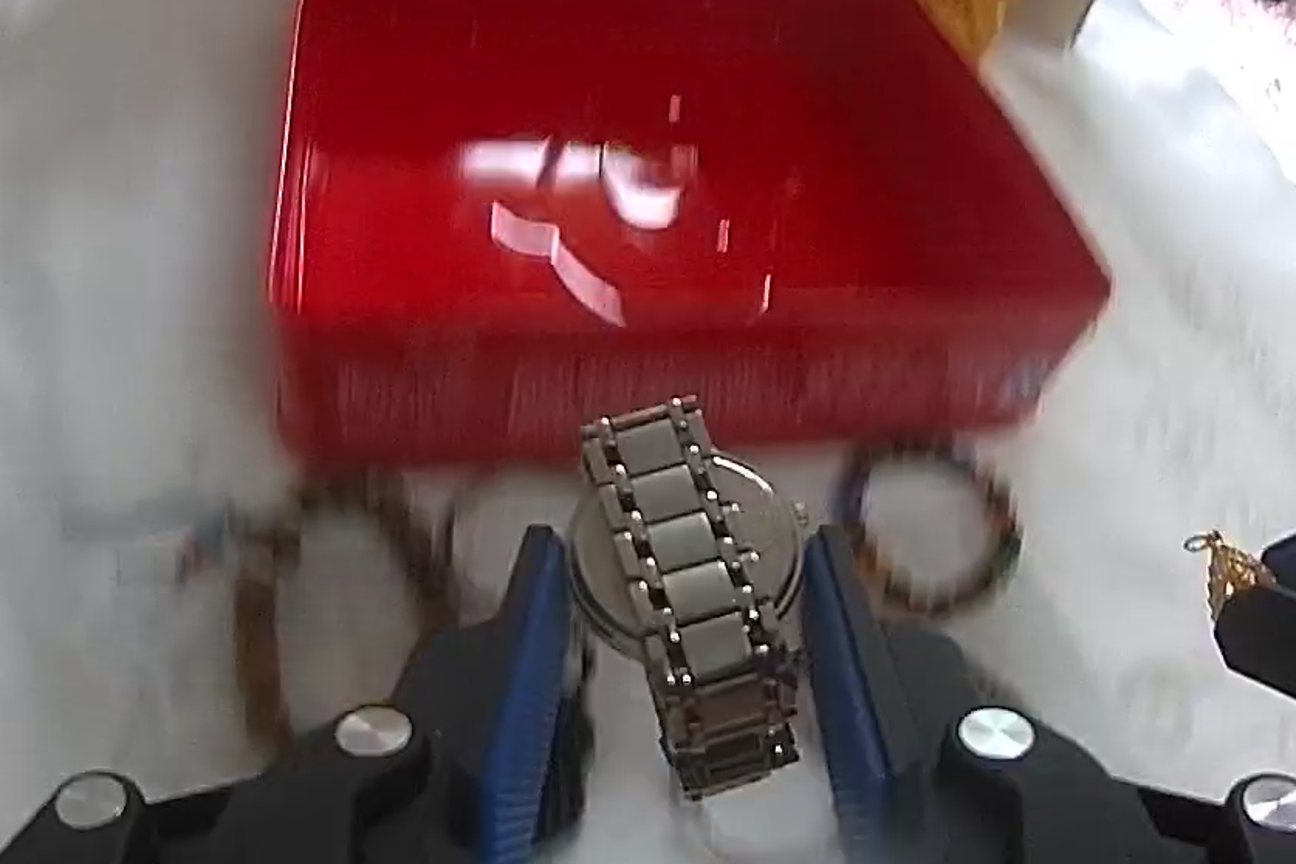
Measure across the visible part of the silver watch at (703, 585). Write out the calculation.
Real size ≈ 2.9 cm
Edge pixels: (609, 636), (813, 528)
Apparent size = √((813 - 609)² + (636 - 528)²) = 231 px
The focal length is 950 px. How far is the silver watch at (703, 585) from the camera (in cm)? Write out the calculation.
Depth = focal length · real size / apparent size = 950 · 2.9 / 231 = 11.9 cm
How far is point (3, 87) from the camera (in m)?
0.31
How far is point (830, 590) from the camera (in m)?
0.10
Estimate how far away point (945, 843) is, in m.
0.07
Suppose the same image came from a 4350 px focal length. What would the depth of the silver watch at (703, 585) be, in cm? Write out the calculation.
Depth = focal length · real size / apparent size = 4350 · 2.9 / 231 = 54.6 cm
